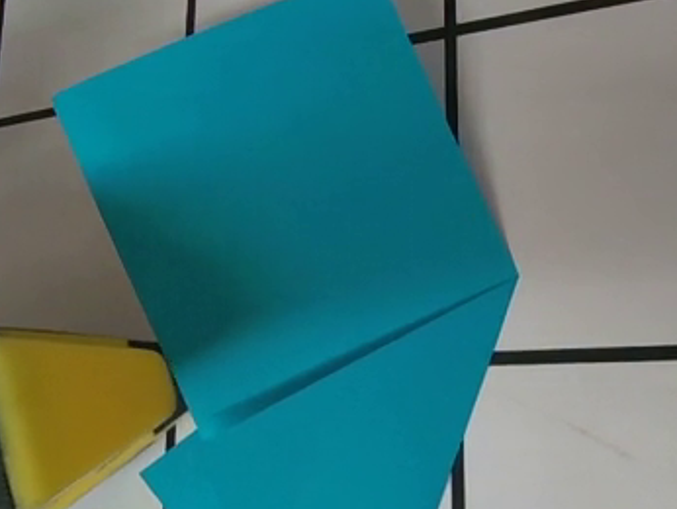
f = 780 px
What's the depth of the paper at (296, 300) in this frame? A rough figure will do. 9 inches or so.
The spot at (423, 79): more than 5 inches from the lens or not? Yes
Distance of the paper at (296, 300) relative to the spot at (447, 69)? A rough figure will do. My estimate is 3 inches.
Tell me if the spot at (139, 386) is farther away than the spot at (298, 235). No
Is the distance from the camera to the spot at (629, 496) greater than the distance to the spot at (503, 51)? No
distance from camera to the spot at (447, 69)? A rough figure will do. 9 inches, roughly.
